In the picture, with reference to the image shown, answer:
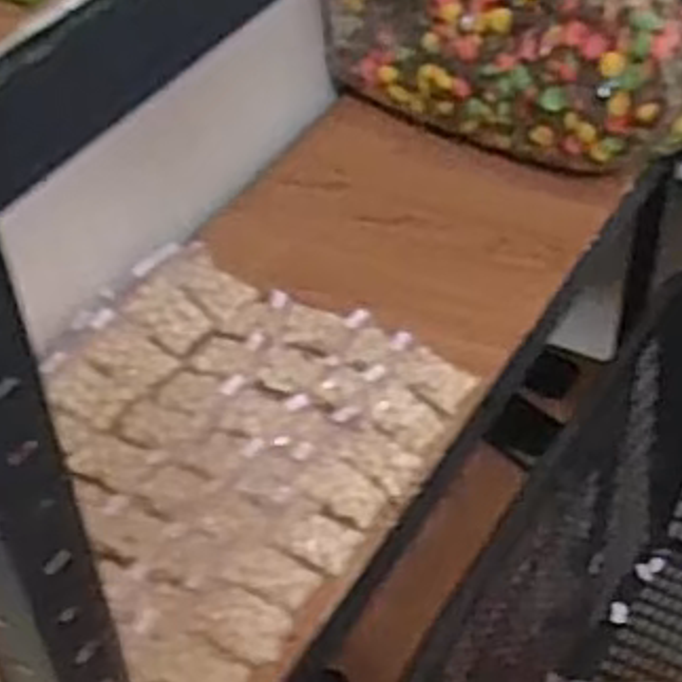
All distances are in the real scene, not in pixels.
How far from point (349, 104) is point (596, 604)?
0.527 meters

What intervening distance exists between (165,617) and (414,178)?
1.658ft

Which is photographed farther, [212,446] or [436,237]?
[436,237]

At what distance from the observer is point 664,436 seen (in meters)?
1.150

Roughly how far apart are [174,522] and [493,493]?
0.429 metres

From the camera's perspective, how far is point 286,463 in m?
0.801

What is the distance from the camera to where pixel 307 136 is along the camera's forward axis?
1152 millimetres

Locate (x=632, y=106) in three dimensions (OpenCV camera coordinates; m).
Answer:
(0.226, -0.180, 0.958)

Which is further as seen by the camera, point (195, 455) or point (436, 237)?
point (436, 237)

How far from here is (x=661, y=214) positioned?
1.246 metres

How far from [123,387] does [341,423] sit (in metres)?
0.156

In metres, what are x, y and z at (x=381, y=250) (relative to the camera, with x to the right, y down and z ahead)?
(0.034, -0.074, 1.036)

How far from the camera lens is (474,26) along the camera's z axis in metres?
1.033

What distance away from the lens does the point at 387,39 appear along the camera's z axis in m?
1.089

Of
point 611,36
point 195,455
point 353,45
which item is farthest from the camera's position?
point 353,45

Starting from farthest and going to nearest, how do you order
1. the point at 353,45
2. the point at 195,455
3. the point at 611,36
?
1. the point at 353,45
2. the point at 611,36
3. the point at 195,455

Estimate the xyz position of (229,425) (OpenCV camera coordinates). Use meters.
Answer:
(-0.077, 0.059, 0.855)

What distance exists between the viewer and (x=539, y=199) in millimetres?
1057

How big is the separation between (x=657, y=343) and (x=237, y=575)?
543 millimetres

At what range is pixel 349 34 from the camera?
1107 millimetres

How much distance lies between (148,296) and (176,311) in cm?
2.3

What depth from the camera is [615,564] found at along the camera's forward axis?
1171mm
